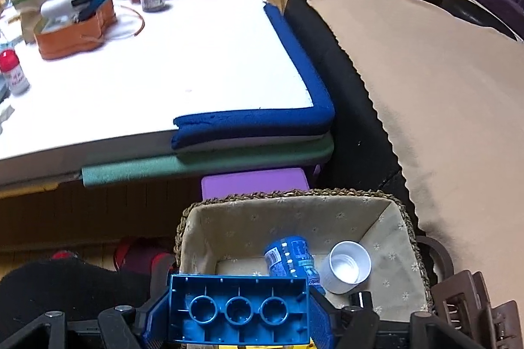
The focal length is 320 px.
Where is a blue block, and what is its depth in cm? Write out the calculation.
Location: (210, 309)
Opposite edges: (238, 345), (240, 277)
Span in the image = √((240 - 238)² + (345 - 277)²) = 68 px
True span ≈ 2.8 cm
Depth = focal length × true span / span in the image = 320 × 2.8 / 68 = 13.2 cm
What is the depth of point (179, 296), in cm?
12.8
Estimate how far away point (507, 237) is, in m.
0.237
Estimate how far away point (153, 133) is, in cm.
38.3
